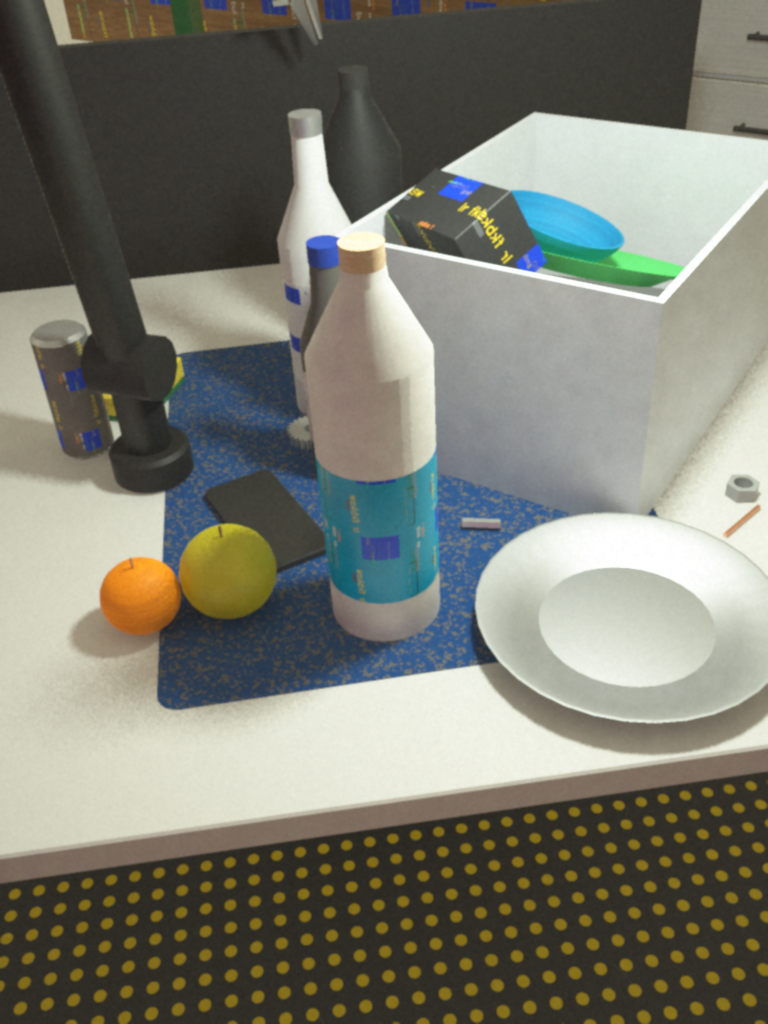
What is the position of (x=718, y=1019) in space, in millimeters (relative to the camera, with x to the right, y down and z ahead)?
(399, 605, 1196)

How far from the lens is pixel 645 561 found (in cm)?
83.9

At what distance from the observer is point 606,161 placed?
3.682 ft

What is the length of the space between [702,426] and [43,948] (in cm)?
105.6

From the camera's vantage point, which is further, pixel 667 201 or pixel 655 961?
pixel 655 961

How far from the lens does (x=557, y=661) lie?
755 mm

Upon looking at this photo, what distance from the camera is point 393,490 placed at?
27.66 inches

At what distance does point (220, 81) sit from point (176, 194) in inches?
6.42

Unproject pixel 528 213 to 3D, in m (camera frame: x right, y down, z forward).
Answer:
(0.147, -0.303, 1.017)

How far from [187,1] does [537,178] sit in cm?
193.1

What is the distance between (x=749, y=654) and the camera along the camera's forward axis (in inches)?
29.09

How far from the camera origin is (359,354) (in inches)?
25.44

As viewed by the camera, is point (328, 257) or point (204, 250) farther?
point (204, 250)

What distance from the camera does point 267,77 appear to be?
1310mm

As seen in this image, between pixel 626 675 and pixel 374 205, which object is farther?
pixel 374 205

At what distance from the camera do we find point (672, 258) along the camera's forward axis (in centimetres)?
114.1

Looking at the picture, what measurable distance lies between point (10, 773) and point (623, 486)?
0.533m
